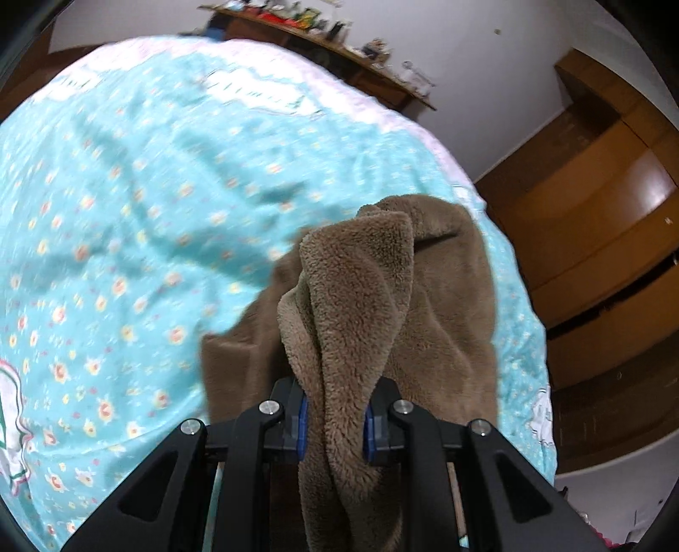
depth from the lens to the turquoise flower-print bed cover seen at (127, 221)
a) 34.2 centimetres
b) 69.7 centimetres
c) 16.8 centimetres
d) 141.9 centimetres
c) 16.8 centimetres
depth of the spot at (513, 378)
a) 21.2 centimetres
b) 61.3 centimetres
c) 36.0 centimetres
c) 36.0 centimetres
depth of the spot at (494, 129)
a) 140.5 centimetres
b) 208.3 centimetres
b) 208.3 centimetres
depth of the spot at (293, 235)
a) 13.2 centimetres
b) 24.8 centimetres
b) 24.8 centimetres
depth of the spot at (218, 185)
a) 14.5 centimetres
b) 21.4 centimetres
b) 21.4 centimetres
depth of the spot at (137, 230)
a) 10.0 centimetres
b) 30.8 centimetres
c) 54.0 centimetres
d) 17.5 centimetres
d) 17.5 centimetres
